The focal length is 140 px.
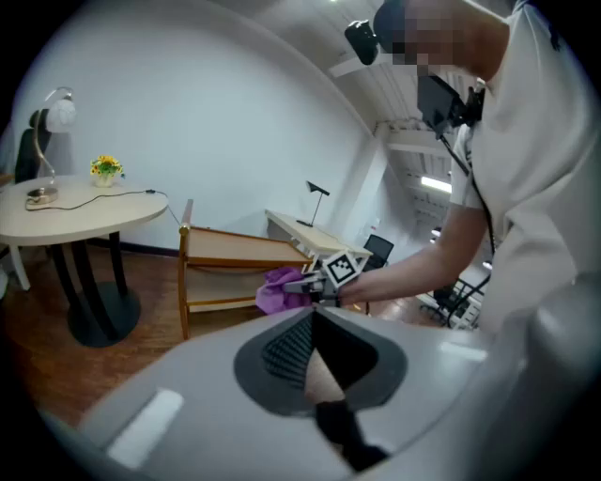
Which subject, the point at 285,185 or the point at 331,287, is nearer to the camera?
the point at 331,287

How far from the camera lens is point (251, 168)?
1258 millimetres

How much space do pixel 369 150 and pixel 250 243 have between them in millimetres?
2326

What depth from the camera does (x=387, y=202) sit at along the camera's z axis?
120.96 inches

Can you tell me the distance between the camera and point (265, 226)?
161.5 cm

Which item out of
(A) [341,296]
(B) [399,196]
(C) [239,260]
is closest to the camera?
(A) [341,296]

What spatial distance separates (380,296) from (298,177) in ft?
5.202

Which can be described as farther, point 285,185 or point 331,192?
point 331,192

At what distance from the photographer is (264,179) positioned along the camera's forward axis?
1382mm

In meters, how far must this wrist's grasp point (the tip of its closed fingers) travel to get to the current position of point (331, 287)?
0.229

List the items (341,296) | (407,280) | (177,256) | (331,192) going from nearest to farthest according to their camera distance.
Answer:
(407,280)
(341,296)
(177,256)
(331,192)

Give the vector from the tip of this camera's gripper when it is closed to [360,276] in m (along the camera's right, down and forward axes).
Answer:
(0.123, 0.031, 0.198)

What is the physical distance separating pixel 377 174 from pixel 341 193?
73.7 cm

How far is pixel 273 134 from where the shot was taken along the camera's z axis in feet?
3.993

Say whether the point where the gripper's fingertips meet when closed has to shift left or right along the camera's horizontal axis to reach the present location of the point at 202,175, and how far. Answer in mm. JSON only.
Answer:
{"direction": "left", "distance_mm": 894}

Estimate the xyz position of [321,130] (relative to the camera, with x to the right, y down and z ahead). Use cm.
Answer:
(22.3, -133.3, 146.0)

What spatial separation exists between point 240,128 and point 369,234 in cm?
251.7

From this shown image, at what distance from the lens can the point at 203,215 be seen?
118.5 cm

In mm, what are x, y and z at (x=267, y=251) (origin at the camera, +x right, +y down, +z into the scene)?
(-171, 54, 658)

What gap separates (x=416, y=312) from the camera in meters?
1.883

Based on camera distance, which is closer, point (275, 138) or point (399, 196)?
point (275, 138)

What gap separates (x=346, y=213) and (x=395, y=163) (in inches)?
77.64

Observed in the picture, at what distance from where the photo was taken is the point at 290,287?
332mm

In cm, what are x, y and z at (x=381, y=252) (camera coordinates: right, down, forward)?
(125.2, 19.7, 209.1)

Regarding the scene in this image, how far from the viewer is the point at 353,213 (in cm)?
209.6

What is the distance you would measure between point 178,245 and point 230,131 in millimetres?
1211

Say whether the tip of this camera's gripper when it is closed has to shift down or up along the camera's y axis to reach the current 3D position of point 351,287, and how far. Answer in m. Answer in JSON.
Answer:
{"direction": "down", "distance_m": 0.056}
